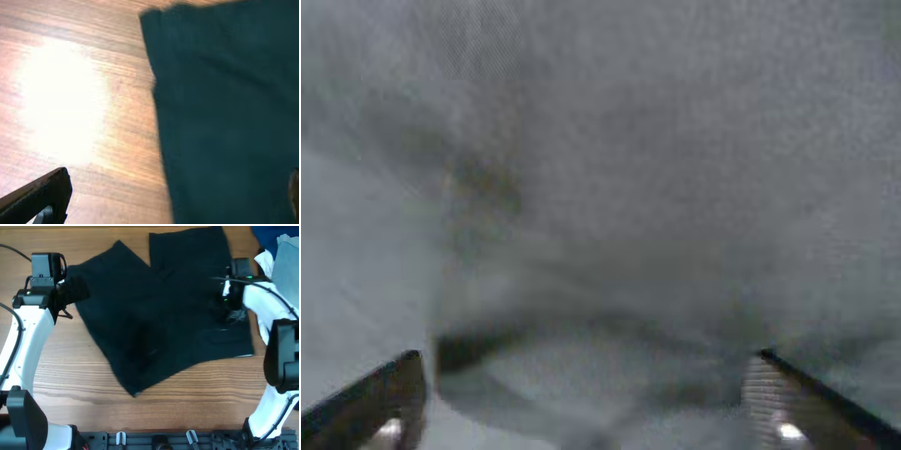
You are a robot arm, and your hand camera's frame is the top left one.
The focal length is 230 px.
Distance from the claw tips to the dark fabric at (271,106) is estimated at 21.0 cm.
